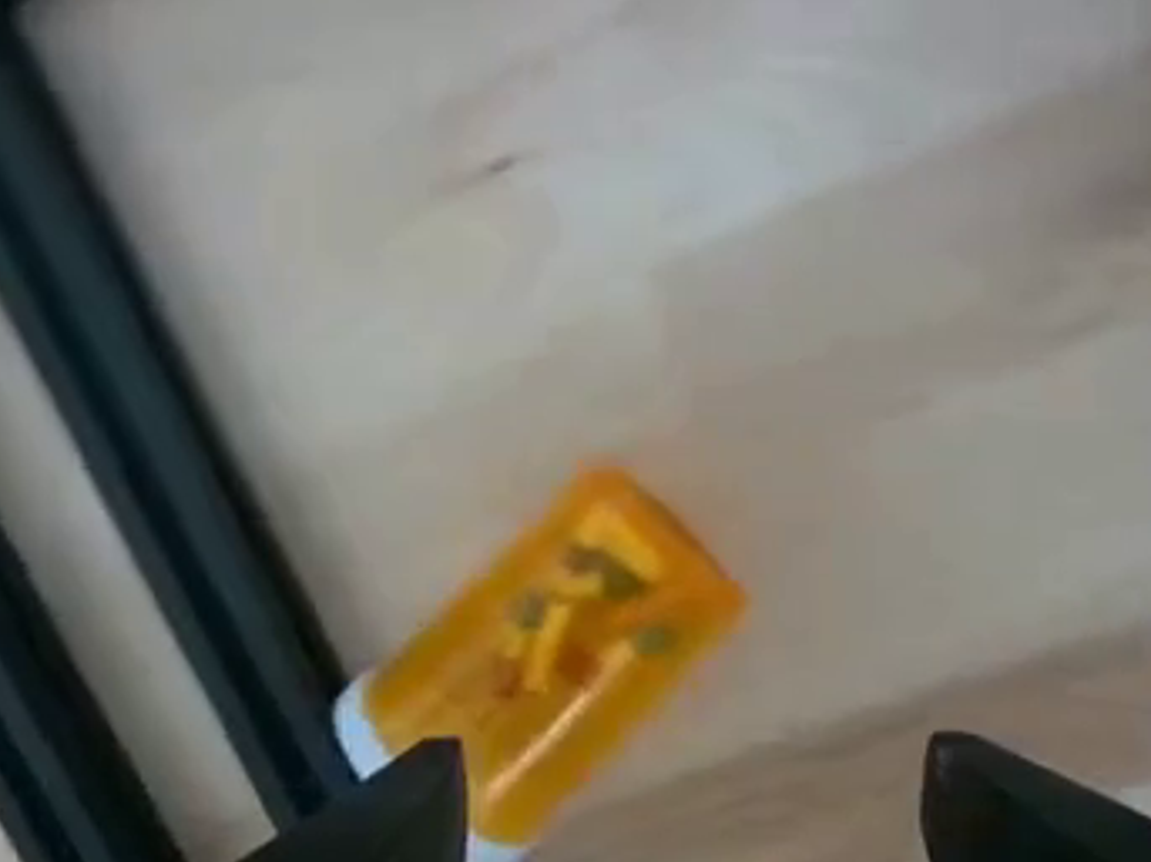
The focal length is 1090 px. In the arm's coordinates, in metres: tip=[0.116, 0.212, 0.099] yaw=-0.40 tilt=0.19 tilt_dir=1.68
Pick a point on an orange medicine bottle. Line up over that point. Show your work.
Orange medicine bottle: pixel (572, 635)
Where the gripper would land: (699, 604)
Error right in the picture ≈ -0.024 m
Error up in the picture ≈ -0.006 m
Picture right, in the arm's axes = (cos(yaw), sin(yaw)) = (cos(-0.40), sin(-0.40)) = (0.921, -0.389)
Picture up, in the arm's axes = (-sin(yaw), cos(yaw)) = (0.389, 0.921)
Move = error right * picture right + error up * picture up = -0.024 * (0.921, -0.389) + (-0.006) * (0.389, 0.921) = (-0.024, 0.004) m
Target = tip + move = (0.116, 0.212) + (-0.024, 0.004) = (0.092, 0.216) m
Length of the move = sqrt((-0.024)^2 + 0.004^2) = 0.024 m
Lined up before moving (within 0.02 m)? 0.024 >= 0.02, so no
